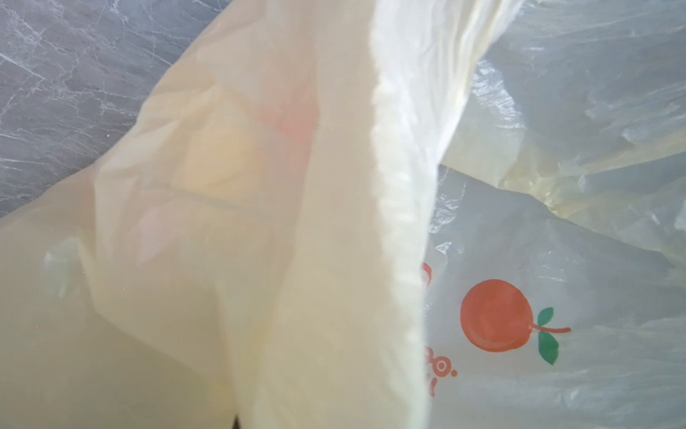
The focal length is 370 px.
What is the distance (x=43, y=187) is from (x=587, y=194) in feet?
1.01

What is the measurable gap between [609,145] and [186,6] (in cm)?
31.3

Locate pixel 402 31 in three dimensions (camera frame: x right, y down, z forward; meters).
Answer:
(0.010, -0.031, 0.069)

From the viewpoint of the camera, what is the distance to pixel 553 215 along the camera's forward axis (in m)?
0.20

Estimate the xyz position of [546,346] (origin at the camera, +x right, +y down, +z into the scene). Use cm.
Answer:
(8.7, 5.5, 19.3)

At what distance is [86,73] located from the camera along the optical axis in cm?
24.8

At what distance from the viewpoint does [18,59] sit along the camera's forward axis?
229 millimetres

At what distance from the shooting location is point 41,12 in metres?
0.24

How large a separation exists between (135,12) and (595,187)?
33.3 cm

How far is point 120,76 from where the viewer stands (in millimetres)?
259

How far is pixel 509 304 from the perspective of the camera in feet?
0.64

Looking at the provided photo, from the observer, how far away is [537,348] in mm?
193

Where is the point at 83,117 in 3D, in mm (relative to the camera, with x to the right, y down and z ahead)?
(-194, -68, 238)

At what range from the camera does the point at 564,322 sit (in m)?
0.19

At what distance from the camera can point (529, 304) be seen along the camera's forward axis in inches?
7.69
